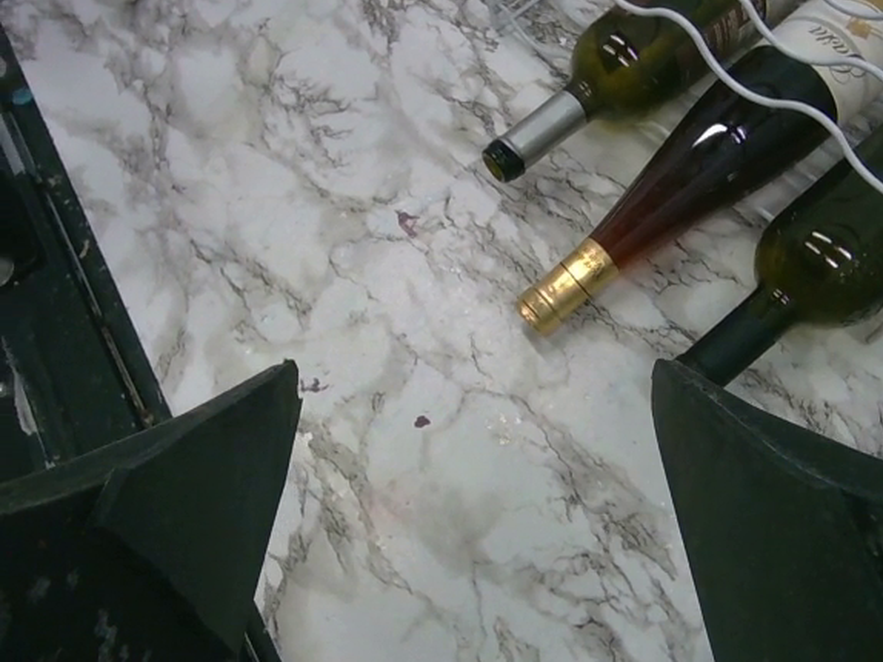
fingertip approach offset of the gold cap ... 16.5 centimeters
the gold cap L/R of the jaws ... Right
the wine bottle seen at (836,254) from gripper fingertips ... 24.6 centimeters
